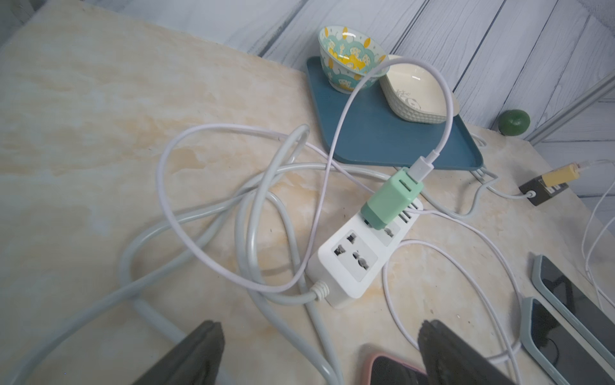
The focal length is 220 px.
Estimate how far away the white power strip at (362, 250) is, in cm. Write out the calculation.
Actual span ≈ 4.8 cm
Opposite edges: (336, 231), (382, 266)
Span in the image = √((382 − 336)² + (266 − 231)²) = 58 px
Distance = focal length × actual span / span in the image = 220 × 4.8 / 58 = 18.2 cm
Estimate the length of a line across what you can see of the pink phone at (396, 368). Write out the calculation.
Actual span ≈ 4.5 cm
Opposite edges: (363, 368), (417, 368)
Span in the image = 417 − 363 = 54 px
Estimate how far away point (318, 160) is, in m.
0.267
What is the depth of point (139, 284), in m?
0.138
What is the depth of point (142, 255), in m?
0.152
